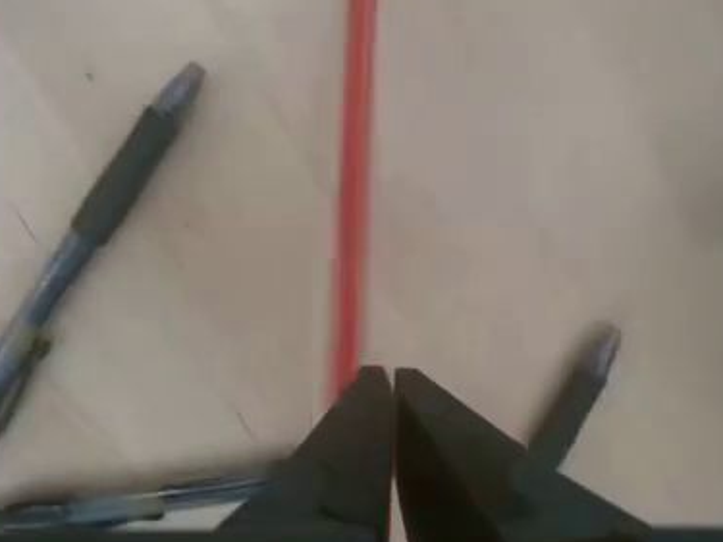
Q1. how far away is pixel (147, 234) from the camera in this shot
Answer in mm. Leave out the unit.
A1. 178

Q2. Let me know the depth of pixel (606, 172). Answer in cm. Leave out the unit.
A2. 20

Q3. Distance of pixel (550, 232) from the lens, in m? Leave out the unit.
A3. 0.20

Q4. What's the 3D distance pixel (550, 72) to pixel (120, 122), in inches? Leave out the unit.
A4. 5

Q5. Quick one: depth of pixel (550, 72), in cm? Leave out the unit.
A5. 19

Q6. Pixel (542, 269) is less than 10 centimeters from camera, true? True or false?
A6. false

